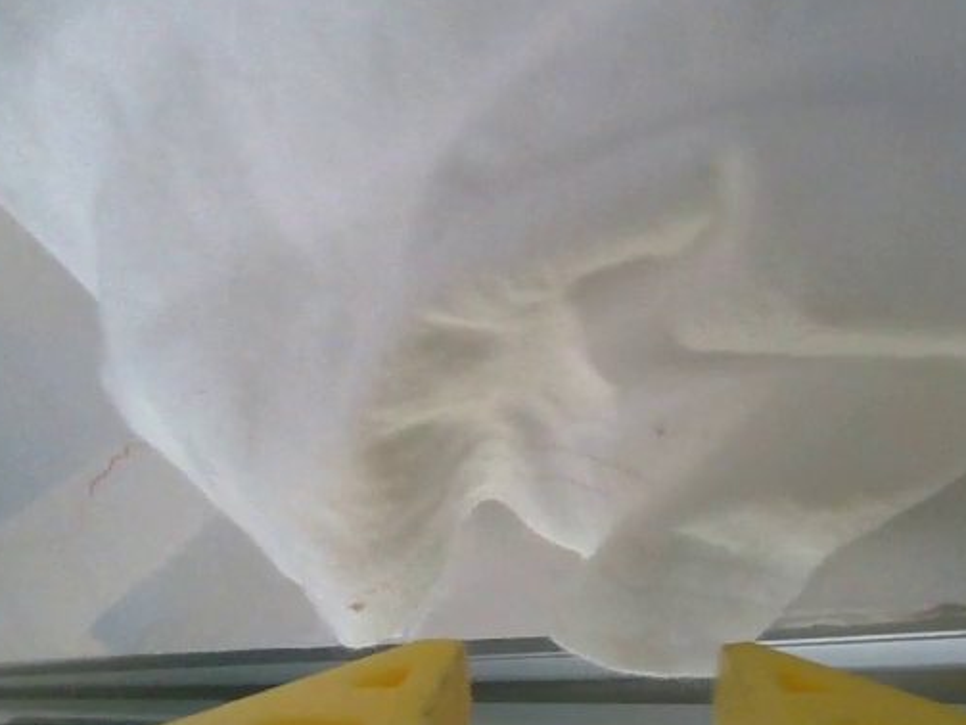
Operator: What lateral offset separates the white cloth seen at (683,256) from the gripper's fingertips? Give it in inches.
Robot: right by 0.4 in
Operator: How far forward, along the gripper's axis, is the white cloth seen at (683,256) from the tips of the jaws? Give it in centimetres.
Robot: 1.7 cm
